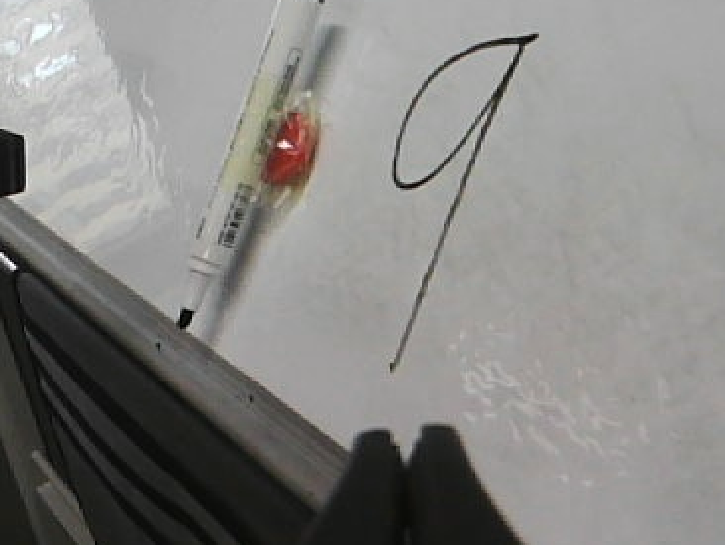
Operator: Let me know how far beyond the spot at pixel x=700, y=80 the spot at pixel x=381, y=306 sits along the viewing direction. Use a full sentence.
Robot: Compared with the spot at pixel x=700, y=80, the spot at pixel x=381, y=306 is farther from the lens by 5.9 cm.
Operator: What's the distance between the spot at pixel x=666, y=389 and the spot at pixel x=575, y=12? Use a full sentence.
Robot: The distance separating the spot at pixel x=666, y=389 and the spot at pixel x=575, y=12 is roughly 12.1 cm.
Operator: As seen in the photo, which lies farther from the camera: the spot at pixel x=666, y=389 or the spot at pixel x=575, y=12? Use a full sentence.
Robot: Looking at the spot at pixel x=666, y=389 and the spot at pixel x=575, y=12, the one further back is the spot at pixel x=575, y=12.
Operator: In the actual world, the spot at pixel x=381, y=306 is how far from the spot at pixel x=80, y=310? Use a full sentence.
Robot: A string stretched from the spot at pixel x=381, y=306 to the spot at pixel x=80, y=310 would measure 18.8 cm.
